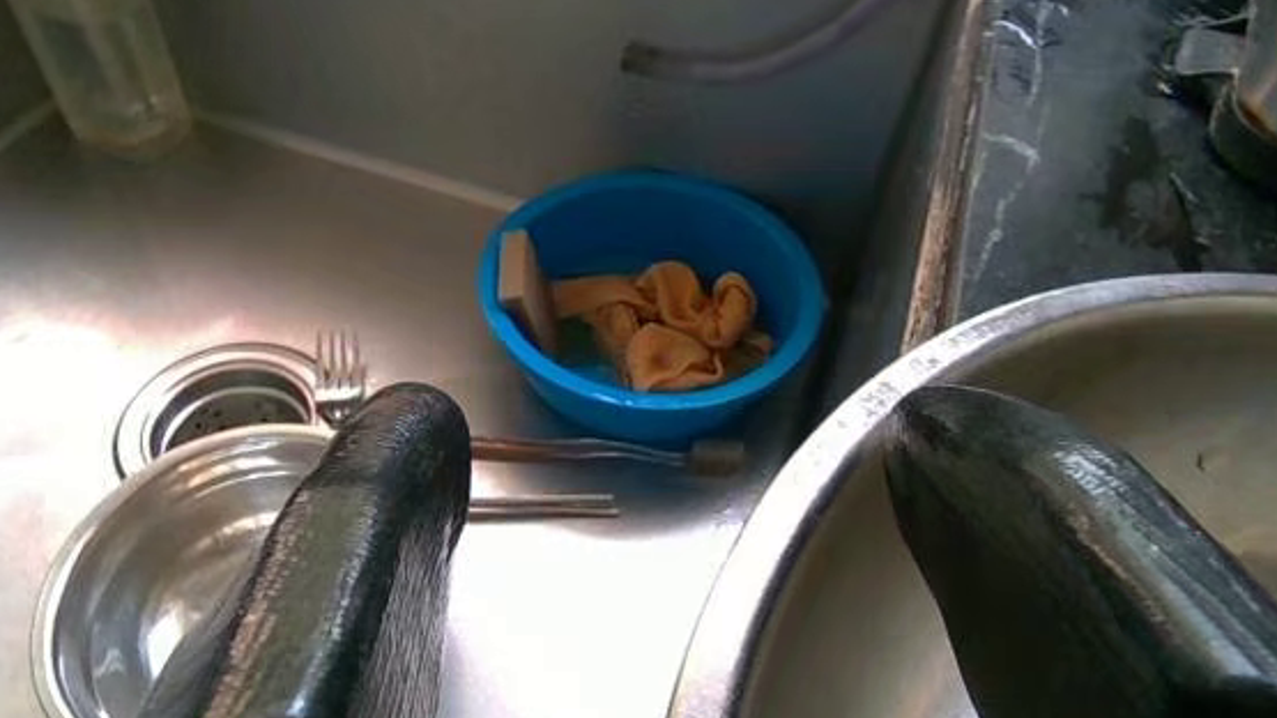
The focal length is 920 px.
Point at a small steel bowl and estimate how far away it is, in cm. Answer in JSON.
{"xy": [153, 560], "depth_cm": 37.1}
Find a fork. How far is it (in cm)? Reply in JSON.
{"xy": [337, 348], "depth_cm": 49.4}
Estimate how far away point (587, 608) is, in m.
0.393
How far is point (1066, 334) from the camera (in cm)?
12.6
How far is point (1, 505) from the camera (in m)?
0.420
